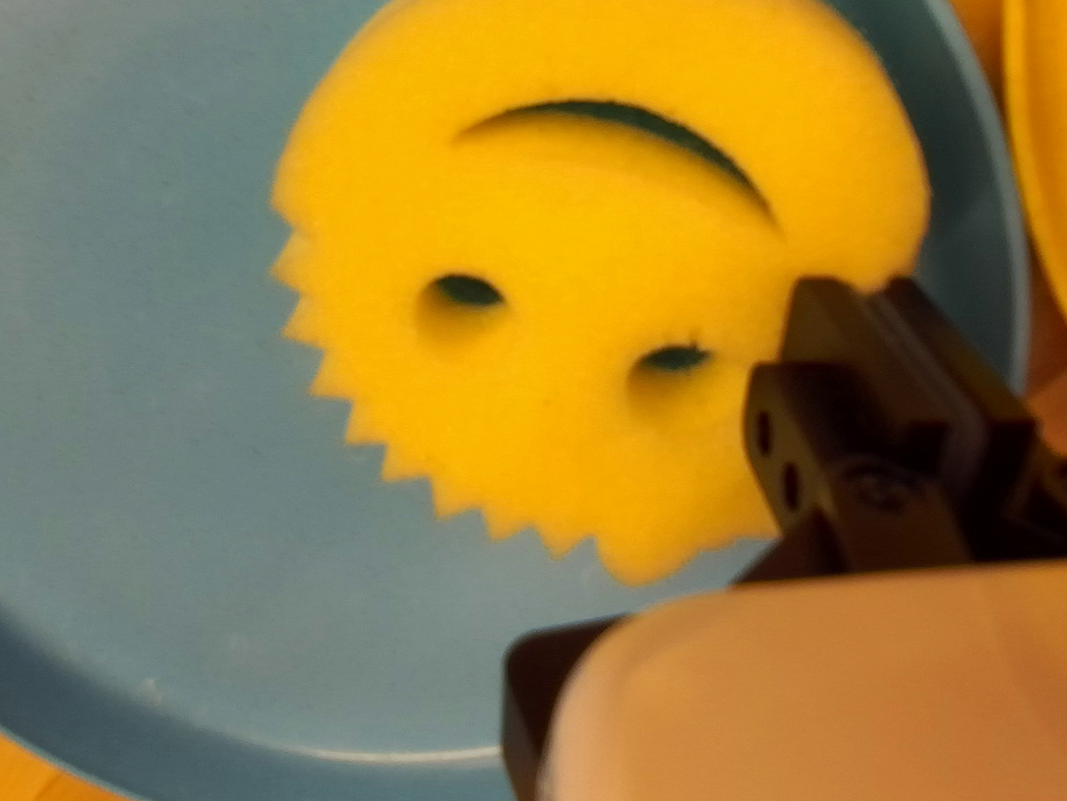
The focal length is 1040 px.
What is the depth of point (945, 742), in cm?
6.7
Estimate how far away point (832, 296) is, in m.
0.142
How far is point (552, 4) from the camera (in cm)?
13.8
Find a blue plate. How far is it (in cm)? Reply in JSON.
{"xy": [3, 37], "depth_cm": 19.1}
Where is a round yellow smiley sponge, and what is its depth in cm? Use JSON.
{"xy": [607, 144], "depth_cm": 15.0}
